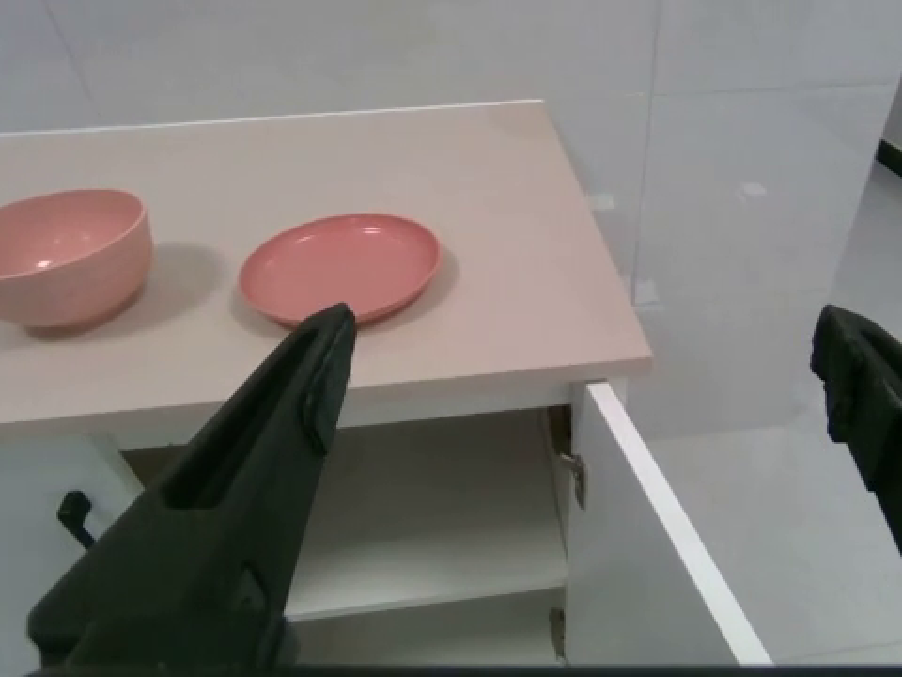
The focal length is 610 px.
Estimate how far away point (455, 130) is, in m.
0.806
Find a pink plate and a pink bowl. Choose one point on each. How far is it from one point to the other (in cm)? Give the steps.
Pink plate: at (357, 260), depth ≈ 55.6 cm
Pink bowl: at (36, 275), depth ≈ 42.1 cm
Offset in the image plane ≈ 18.4 cm
Depth offset = 55.6 − 42.1 = 13.5 cm
Total distance = √(offset in the image plane² + depth offset²) = √(18.4² + 13.5²) = 22.8 cm
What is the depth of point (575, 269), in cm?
54.0
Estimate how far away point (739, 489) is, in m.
1.231
